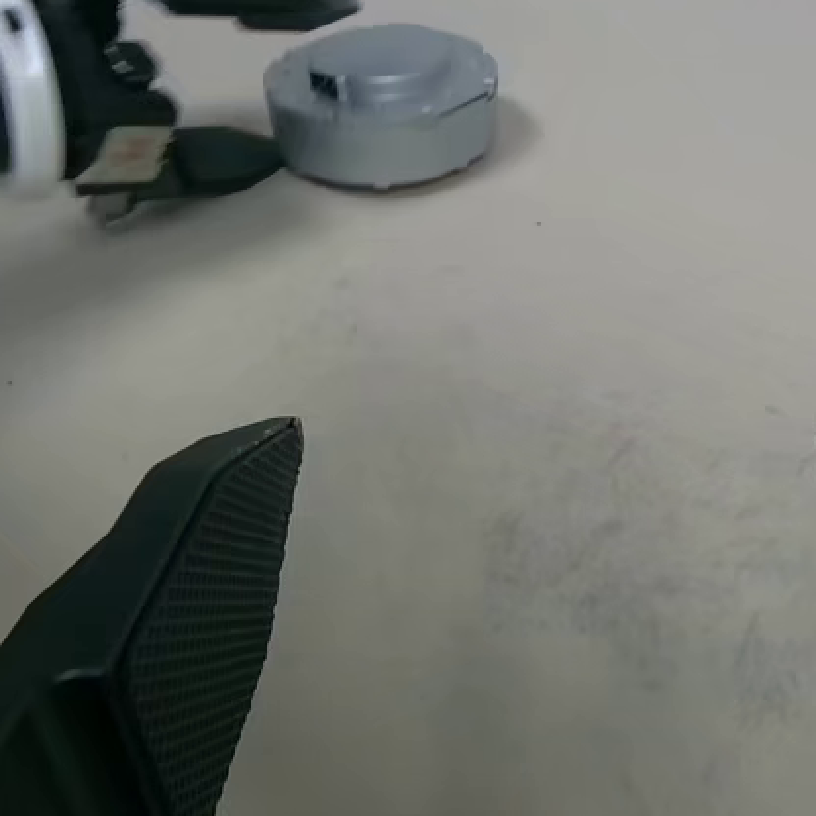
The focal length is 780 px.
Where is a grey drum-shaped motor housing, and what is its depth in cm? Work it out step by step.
Position in the image: (379, 108)
Endpoints: (269, 107), (495, 107)
Size in pixels = 495 − 269 = 226 px
Actual size ≈ 8.5 cm
Distance = focal length × actual size / size in pixels = 780 × 8.5 / 226 = 29.3 cm
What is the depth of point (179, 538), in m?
0.068
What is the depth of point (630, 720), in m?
0.157
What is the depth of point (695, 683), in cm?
16.2
